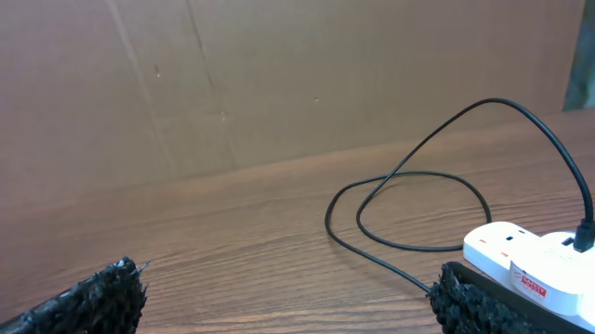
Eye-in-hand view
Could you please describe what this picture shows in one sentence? A black cable runs in loops across a brown wood-grain surface beside a white plastic object on the right, with a plain brown wall behind and dark gripper fingers at the bottom corners.
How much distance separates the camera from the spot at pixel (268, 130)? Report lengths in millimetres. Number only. 625
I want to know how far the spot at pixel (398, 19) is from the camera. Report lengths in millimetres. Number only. 531
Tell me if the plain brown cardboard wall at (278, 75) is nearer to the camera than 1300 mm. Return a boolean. True
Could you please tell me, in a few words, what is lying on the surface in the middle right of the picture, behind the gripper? A looped black cable
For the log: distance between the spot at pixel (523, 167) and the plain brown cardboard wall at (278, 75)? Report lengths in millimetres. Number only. 433
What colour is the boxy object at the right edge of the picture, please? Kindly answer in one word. White
